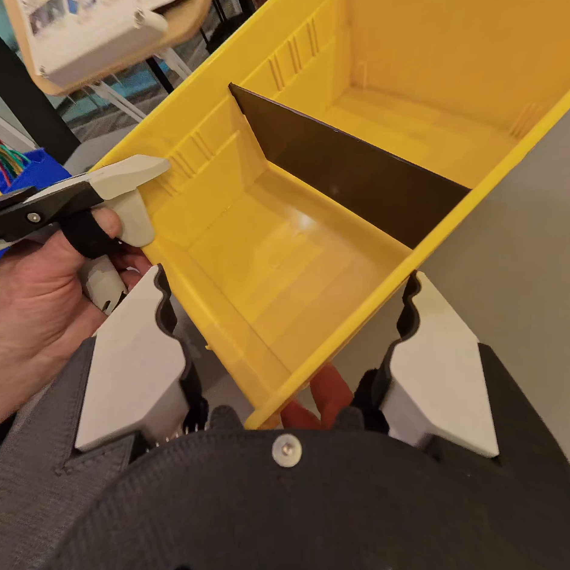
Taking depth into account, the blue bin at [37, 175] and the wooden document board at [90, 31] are 29.6 cm apart.
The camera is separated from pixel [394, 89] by 22.8 cm.
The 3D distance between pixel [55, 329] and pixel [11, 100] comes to 150.9 cm.
